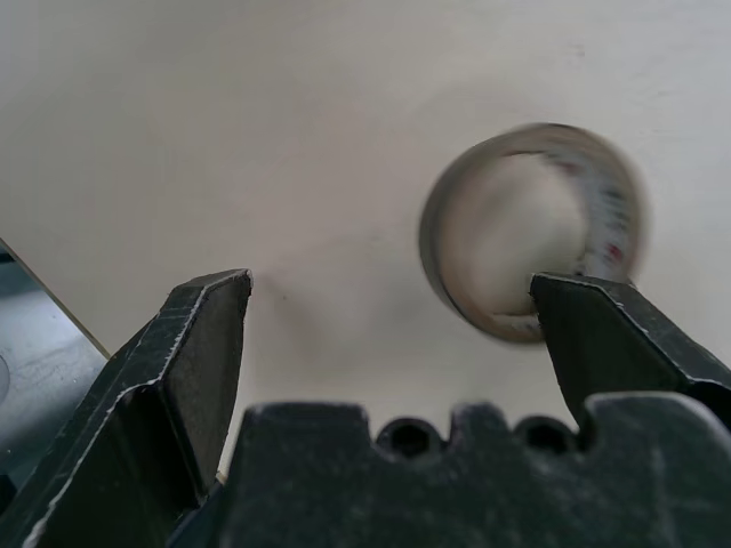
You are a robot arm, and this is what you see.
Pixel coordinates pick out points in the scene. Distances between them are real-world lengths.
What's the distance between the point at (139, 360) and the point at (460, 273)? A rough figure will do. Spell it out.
Eight centimetres.
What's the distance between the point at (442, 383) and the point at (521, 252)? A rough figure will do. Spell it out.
Four centimetres.
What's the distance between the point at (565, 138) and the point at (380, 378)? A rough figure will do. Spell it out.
Eight centimetres.
